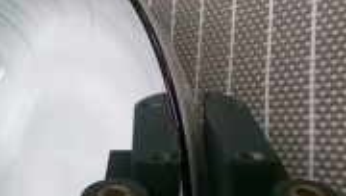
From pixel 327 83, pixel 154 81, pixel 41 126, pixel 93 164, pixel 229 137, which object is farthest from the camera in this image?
pixel 41 126

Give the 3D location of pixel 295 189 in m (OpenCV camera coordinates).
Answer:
(0.020, 0.015, 0.070)

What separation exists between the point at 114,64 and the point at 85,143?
0.036 metres

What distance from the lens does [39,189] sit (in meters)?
0.178

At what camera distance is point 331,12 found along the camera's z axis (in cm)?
10.9

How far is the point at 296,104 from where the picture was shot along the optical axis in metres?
0.111

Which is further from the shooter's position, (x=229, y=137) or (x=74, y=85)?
(x=74, y=85)

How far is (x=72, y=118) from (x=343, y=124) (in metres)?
0.103

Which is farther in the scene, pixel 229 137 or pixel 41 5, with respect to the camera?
pixel 41 5

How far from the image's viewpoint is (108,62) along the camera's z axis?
0.480 ft

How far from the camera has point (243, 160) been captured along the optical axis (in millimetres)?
72

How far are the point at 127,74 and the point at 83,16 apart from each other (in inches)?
1.38

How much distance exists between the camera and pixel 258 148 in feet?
0.250

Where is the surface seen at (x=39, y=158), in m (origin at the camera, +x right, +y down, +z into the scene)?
(-0.059, 0.027, 0.180)

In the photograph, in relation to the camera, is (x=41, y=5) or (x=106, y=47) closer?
(x=106, y=47)

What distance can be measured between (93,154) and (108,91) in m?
0.025

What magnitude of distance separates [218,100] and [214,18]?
0.149ft

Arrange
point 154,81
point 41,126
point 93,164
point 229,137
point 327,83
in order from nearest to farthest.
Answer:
1. point 229,137
2. point 327,83
3. point 154,81
4. point 93,164
5. point 41,126

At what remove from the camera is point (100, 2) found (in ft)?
0.463

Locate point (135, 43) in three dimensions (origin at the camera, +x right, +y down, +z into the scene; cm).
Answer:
(-1.2, -1.7, 13.3)

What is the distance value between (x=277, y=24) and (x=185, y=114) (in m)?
0.047

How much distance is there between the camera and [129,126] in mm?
132

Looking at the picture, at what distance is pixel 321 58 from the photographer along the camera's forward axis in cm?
10.9
